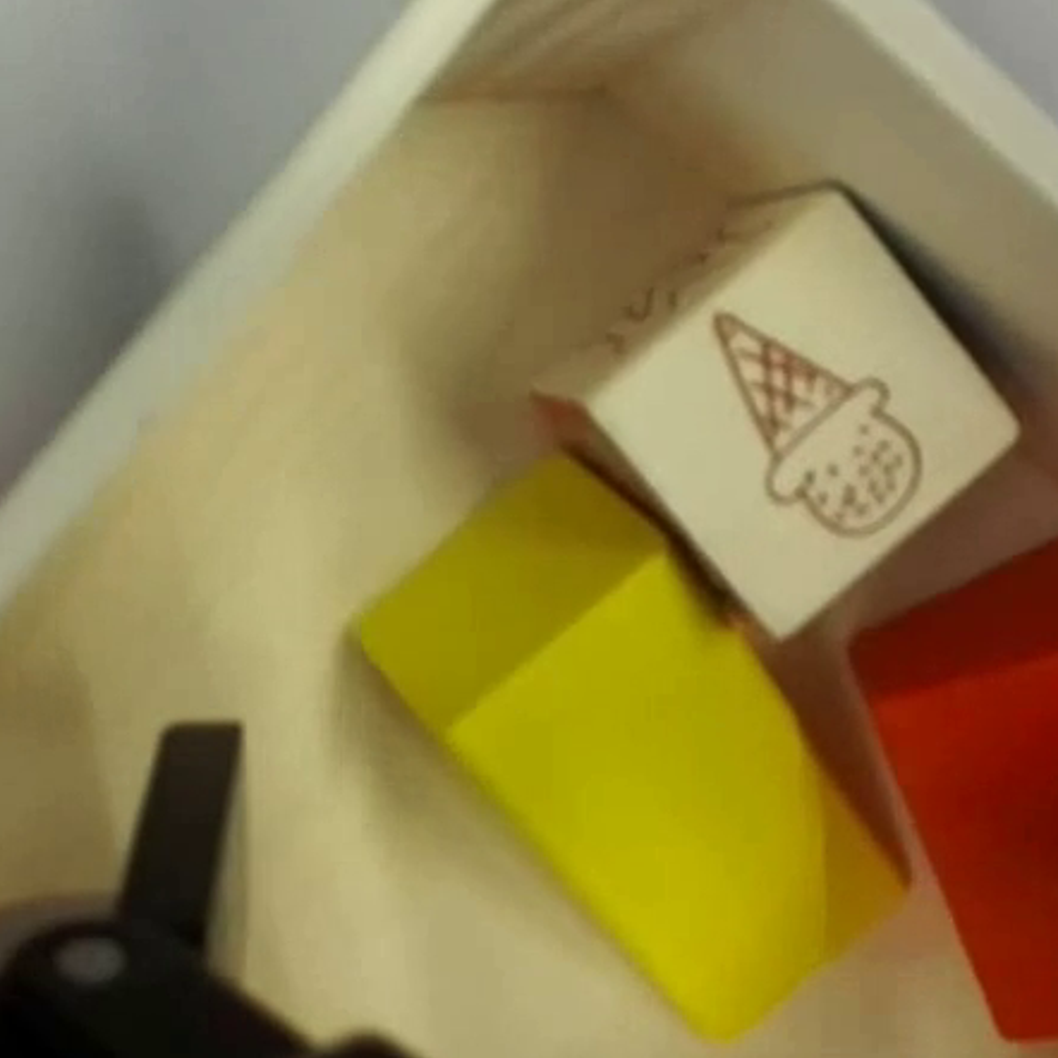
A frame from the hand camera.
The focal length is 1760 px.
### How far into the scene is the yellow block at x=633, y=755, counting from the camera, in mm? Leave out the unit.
161

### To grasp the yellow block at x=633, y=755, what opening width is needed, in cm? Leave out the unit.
2.7

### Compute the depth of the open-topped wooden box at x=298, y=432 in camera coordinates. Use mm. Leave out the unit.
177

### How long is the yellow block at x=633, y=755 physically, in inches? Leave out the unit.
2.2

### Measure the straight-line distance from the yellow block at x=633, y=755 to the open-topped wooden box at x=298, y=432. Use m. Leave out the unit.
0.047

